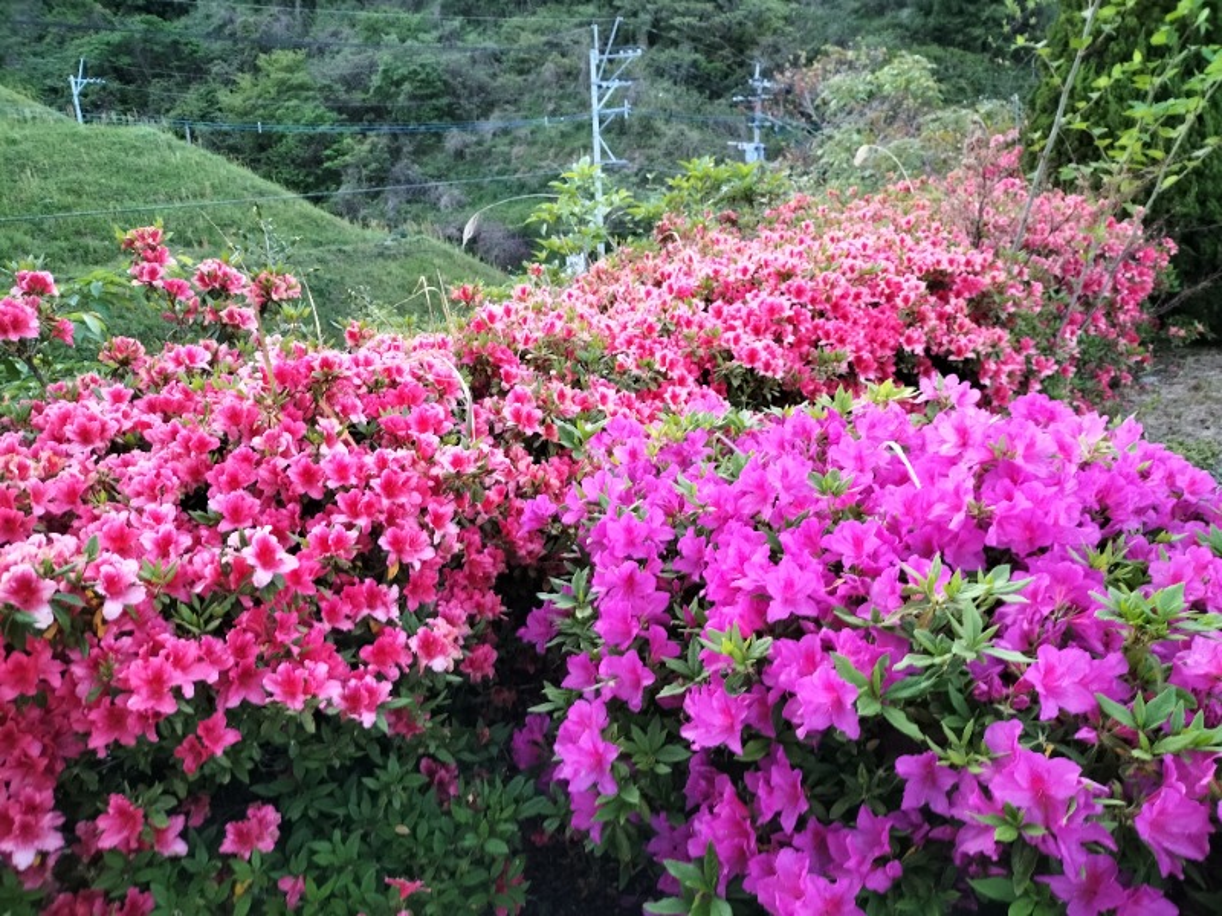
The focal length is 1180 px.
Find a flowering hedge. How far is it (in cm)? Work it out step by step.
Location: (845, 299)
Opposite edges: (466, 342), (1163, 263)
Size in pixels = sqrt((1163 - 466)^2 + (342 - 263)^2) = 701 px
True size ≈ 270.0 cm
Distance from the camera = focal length * true size / size in pixels = 1180 * 270.0 / 701 = 454.5 cm
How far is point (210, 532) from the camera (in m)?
3.753
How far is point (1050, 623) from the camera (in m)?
3.610
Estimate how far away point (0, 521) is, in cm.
371.5
